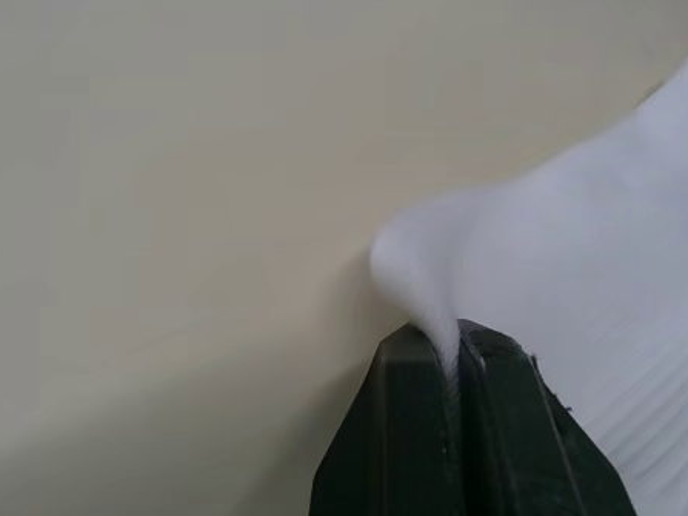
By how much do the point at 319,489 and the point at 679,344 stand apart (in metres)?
0.078

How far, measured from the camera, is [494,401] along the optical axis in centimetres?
6.7

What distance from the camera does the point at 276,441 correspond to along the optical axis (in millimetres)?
104

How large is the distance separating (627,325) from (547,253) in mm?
20

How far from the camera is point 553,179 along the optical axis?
0.131m

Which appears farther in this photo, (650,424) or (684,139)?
(684,139)

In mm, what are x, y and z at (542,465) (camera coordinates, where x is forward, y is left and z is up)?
(60, -20, -21)

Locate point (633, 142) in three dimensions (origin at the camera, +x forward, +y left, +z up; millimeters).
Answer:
(150, -73, 29)

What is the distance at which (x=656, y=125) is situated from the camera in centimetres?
15.8

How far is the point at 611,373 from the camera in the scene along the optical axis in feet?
0.328

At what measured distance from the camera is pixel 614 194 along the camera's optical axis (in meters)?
0.132

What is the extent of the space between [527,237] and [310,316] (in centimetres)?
4.5

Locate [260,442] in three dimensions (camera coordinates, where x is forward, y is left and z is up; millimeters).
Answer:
(104, 14, -31)

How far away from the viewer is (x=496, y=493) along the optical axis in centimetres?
5.9

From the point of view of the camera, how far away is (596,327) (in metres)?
0.106

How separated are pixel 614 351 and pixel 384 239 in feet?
0.147

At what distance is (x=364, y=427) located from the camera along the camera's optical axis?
0.221 ft
